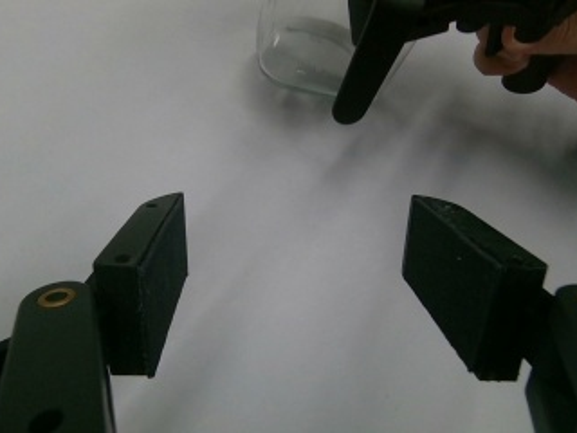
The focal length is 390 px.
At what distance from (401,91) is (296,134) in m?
0.10

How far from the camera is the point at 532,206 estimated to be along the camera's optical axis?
0.852 ft

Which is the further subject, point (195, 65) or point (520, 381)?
point (195, 65)

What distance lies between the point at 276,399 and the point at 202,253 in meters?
0.07

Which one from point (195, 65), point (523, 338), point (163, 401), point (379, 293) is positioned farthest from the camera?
point (195, 65)

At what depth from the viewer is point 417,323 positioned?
0.19 metres

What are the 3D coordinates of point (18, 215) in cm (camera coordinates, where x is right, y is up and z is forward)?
(-11.2, 0.0, 15.4)

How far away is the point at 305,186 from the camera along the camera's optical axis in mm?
209

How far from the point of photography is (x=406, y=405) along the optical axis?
0.17m

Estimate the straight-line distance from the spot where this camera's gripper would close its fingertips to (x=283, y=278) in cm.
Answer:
7.3

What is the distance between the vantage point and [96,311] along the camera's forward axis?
0.07 meters

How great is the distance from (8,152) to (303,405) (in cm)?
16.8

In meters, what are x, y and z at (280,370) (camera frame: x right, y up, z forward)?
(-0.004, -0.063, 0.160)

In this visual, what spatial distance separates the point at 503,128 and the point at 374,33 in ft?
0.57

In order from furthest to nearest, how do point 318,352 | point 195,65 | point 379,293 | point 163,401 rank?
point 195,65
point 379,293
point 318,352
point 163,401

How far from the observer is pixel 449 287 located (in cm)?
8.8

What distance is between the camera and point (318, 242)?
0.641 ft

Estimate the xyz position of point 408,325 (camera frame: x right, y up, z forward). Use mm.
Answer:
(56, -52, 189)

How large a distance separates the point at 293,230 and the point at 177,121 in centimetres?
8.3

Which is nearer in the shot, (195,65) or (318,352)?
(318,352)

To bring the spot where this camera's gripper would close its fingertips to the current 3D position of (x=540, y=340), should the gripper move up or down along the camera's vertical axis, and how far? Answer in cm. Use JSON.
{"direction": "down", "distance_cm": 2.0}

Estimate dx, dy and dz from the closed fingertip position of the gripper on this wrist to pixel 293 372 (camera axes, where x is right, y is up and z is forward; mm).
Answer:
(1, -62, 49)

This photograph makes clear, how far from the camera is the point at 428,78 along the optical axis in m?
0.29

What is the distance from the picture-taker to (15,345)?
5.7 centimetres

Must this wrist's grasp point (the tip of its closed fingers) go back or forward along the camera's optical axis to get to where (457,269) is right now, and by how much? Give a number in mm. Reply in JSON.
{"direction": "back", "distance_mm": 26}

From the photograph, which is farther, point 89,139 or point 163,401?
point 89,139

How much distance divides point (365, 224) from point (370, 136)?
6.4 centimetres
